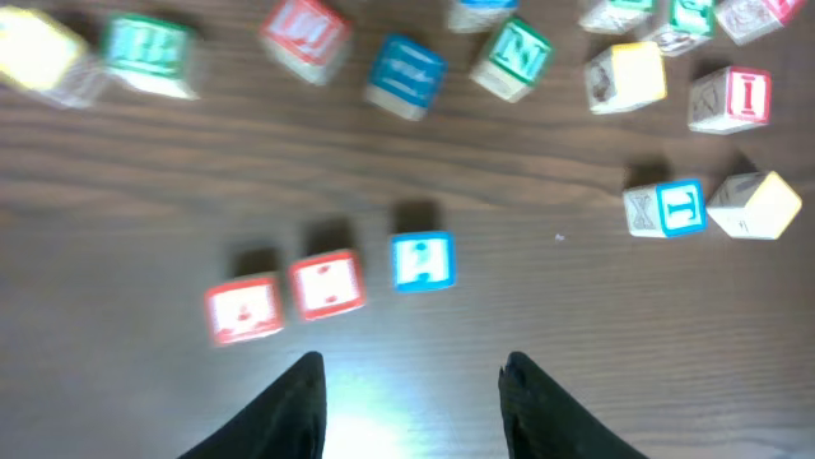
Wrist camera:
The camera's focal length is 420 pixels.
**Question:** Splitting the image with a vertical line between the blue block near (x=423, y=250) and the cube near (x=754, y=205), is the blue block near (x=423, y=250) in the left or right part?
**Answer:** left

**Question:** To stop the blue block near (x=423, y=250) from being pushed sideways into the cube near (x=754, y=205), which side of the blue block near (x=423, y=250) should a stopper go on, right or left, as the camera sees it?
**Answer:** right

